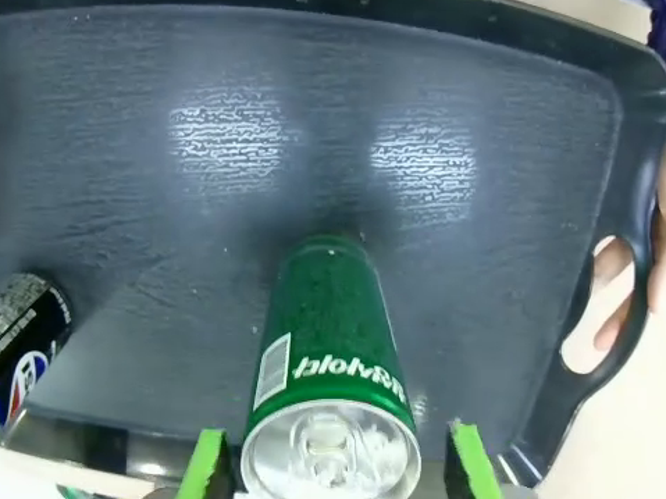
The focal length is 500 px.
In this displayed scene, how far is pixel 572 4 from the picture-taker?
1.135ft

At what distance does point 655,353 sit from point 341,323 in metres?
0.468

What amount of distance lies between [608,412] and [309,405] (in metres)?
0.504

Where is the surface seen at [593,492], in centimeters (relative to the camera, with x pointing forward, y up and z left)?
(53.3, -30.5, -33.2)

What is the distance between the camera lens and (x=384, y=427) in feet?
0.383

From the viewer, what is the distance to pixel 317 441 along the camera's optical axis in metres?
0.117

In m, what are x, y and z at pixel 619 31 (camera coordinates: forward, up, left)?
(0.353, 0.189, -0.238)

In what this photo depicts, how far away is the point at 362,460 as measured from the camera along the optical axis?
0.117 m

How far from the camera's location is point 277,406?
4.73 inches

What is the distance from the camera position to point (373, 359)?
0.141 m

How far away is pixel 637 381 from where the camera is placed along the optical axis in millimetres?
473

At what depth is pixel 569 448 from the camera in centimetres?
50.4

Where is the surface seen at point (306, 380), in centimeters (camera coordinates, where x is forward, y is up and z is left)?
(12.8, -3.4, 0.7)

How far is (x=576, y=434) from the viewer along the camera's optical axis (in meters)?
0.497
